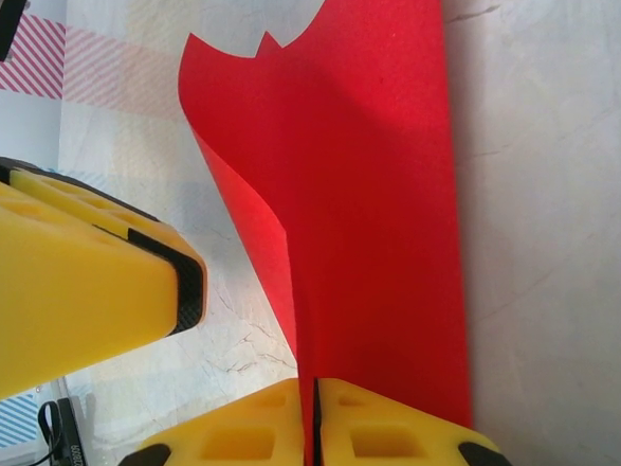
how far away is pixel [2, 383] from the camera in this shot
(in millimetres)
67 mm

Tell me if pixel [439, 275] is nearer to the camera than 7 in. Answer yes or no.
Yes

